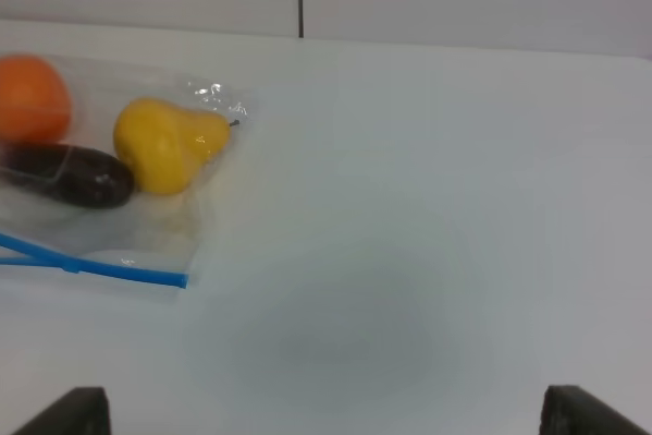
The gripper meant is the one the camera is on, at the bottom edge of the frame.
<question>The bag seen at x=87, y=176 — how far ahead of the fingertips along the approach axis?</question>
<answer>0.406 m.</answer>
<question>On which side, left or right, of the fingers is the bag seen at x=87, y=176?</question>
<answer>Left.</answer>
